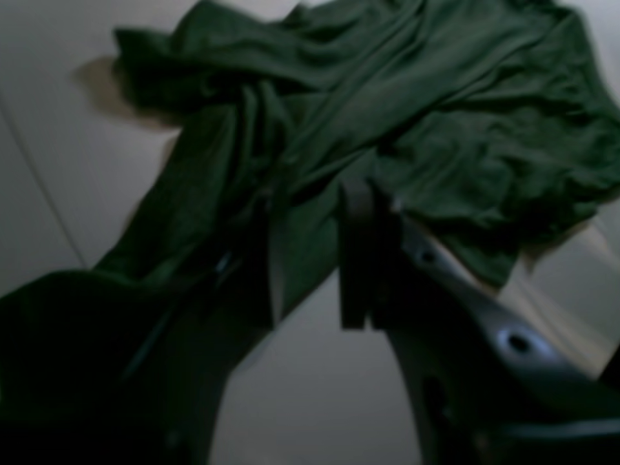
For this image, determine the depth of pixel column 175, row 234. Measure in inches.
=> 7.8 inches, roughly.
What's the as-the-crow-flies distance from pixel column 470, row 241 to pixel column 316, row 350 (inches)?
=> That's roughly 6.0 inches.
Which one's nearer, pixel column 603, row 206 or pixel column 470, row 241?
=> pixel column 470, row 241
